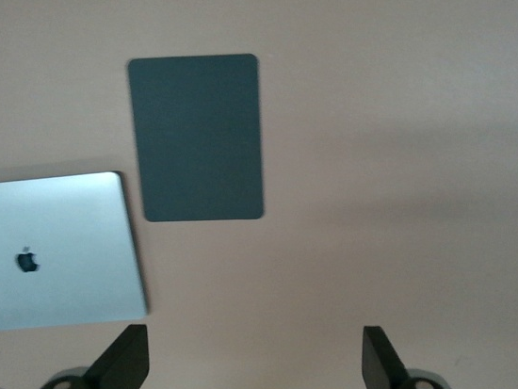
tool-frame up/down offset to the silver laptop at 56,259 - Down by 4 cm
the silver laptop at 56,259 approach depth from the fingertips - 33 cm
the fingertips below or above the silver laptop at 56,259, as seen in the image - Below
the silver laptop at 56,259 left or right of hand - Left
